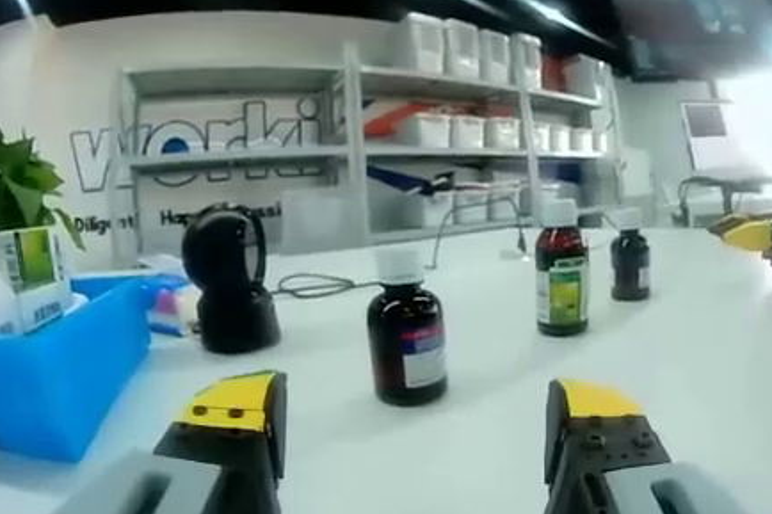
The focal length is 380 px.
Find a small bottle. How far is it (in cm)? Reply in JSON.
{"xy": [406, 317], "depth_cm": 21.8}
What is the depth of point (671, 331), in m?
0.257
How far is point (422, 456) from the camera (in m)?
0.159
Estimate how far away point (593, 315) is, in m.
0.337
